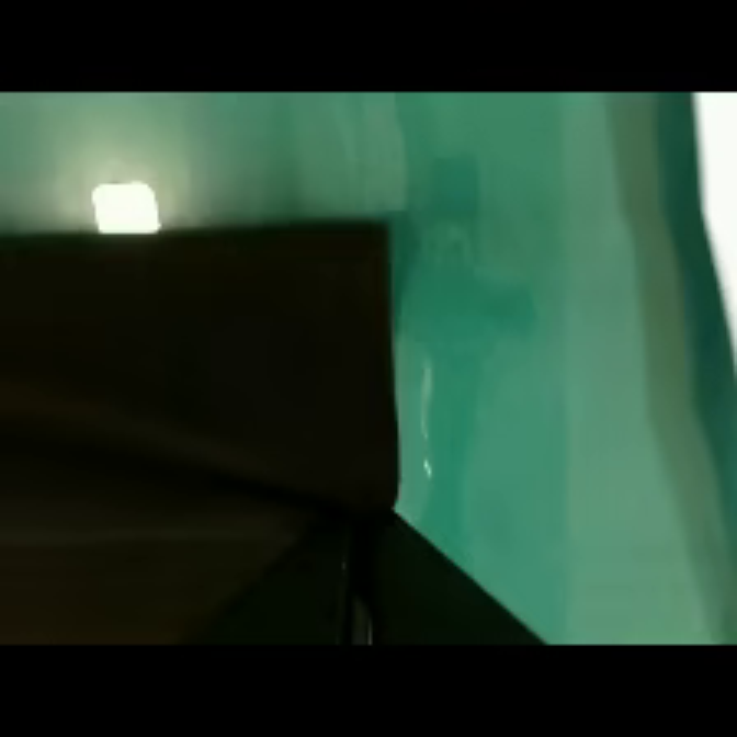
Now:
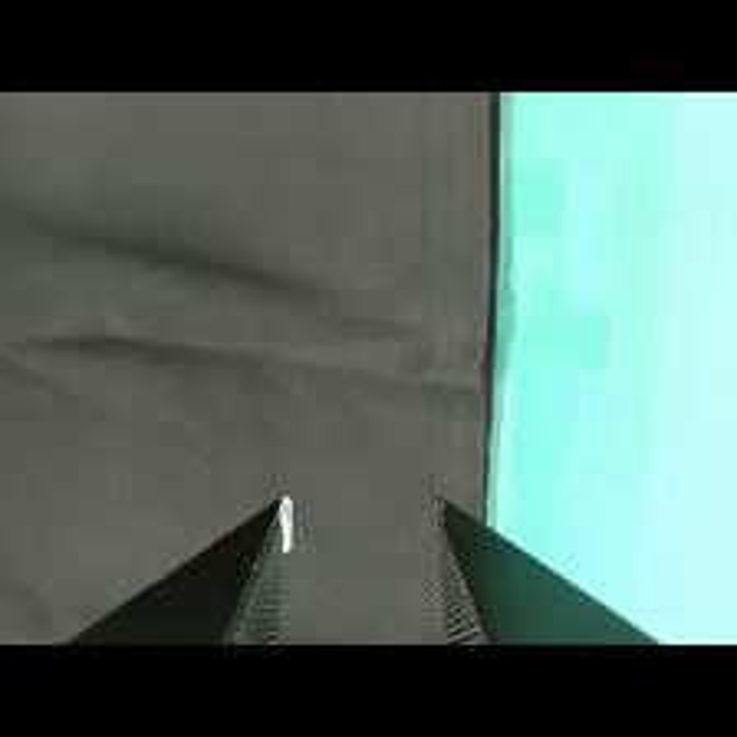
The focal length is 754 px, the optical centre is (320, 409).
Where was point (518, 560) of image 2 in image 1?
on the gripper
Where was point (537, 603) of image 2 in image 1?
on the gripper
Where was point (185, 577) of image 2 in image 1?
on the gripper
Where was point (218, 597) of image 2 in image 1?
on the gripper
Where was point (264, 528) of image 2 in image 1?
on the gripper
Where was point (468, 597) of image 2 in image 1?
on the gripper
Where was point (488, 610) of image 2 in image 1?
on the gripper
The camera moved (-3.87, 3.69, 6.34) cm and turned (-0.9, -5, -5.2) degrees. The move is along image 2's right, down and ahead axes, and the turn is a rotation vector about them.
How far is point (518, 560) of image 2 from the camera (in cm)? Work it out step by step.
Same point in image 1: it moves with the camera, so can't triangulate
Estimated depth ≈ 13.1 cm
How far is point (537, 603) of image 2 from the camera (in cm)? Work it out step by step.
Same point in image 1: it moves with the camera, so can't triangulate
Estimated depth ≈ 11.4 cm
